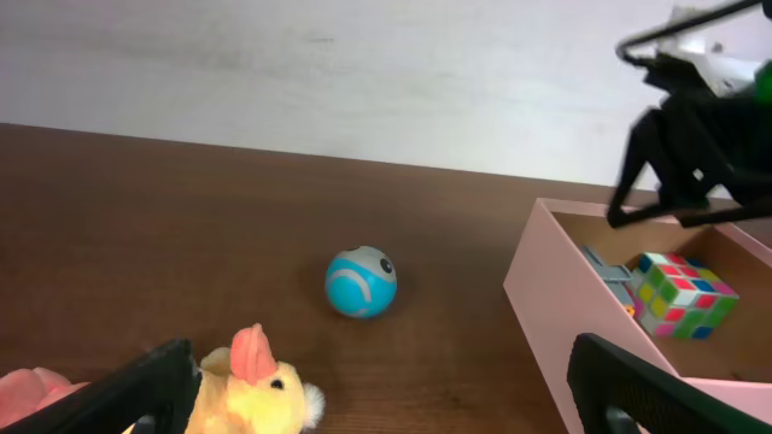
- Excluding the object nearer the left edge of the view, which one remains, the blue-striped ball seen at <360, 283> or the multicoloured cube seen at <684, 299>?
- The multicoloured cube.
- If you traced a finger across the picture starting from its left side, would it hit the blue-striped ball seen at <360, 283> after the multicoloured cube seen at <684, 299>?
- No.
